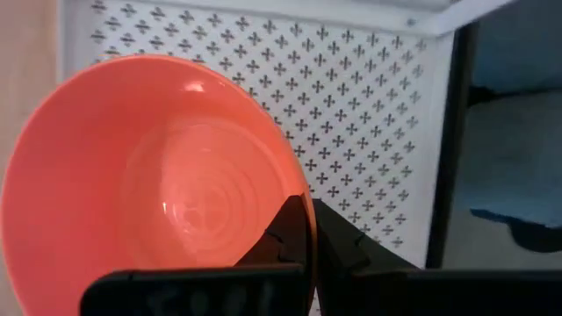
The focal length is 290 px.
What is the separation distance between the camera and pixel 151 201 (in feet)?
0.444

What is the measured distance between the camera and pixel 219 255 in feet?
0.437

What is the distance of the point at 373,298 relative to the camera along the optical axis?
0.049 metres

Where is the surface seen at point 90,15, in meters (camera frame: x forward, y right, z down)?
(0.157, -0.108, -0.081)

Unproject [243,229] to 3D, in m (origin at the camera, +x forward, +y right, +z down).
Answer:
(0.131, -0.018, 0.031)

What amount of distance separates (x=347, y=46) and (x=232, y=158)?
10.6 cm

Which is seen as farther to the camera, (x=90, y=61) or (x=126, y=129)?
(x=90, y=61)

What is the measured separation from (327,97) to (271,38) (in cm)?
4.9

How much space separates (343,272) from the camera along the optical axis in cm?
6.2

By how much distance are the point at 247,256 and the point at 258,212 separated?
65 millimetres

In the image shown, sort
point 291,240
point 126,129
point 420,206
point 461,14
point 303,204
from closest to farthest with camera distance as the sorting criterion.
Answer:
point 291,240 → point 303,204 → point 126,129 → point 461,14 → point 420,206

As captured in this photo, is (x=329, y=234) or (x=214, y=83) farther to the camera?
(x=214, y=83)

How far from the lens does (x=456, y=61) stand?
18.2 centimetres

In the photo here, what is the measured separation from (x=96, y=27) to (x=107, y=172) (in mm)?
89

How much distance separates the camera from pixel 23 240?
0.105 meters

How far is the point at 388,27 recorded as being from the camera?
6.95 inches

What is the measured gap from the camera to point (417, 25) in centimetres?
17.8

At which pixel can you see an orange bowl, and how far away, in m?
(158, 171), 0.134 m
